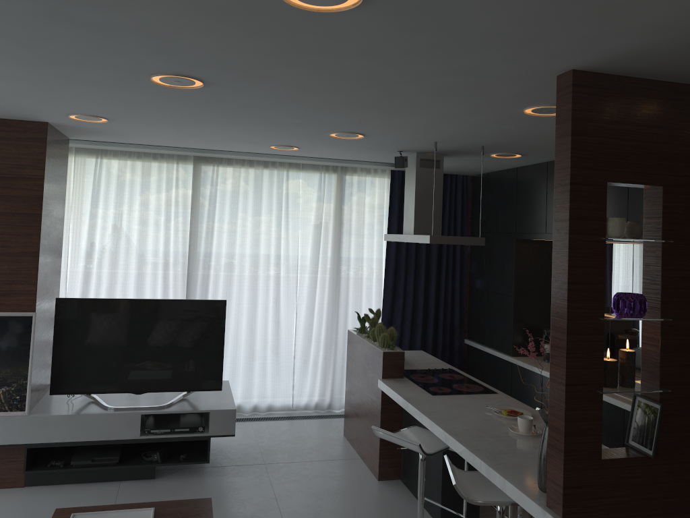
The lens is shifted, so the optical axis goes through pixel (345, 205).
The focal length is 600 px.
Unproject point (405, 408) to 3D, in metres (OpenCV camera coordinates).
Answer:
(0.40, 1.34, 3.94)

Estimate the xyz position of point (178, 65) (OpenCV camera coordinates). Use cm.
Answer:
(-73, -62, 262)

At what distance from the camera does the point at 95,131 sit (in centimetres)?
457

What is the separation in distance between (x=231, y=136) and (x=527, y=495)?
314 centimetres

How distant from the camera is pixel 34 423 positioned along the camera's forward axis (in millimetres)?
4105

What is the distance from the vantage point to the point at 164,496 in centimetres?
408

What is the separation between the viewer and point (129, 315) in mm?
4478

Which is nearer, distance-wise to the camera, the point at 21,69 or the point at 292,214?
the point at 21,69

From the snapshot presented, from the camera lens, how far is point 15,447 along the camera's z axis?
412cm

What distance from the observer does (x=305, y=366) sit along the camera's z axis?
6112 mm

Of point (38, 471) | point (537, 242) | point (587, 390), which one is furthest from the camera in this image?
point (537, 242)

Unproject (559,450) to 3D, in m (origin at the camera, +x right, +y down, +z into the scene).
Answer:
(0.86, 0.98, 2.38)

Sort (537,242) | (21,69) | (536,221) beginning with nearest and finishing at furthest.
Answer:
1. (21,69)
2. (536,221)
3. (537,242)

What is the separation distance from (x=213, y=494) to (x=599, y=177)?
335cm

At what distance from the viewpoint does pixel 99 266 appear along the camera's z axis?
5688 millimetres

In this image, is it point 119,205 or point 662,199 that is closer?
point 662,199

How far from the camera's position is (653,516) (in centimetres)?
245

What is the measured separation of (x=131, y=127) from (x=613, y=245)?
3995mm

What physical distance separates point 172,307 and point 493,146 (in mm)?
2741

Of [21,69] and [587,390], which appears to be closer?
[587,390]

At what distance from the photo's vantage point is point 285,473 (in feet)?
15.0

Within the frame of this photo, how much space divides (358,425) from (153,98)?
10.6 ft

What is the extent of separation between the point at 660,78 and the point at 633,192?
6.05 feet
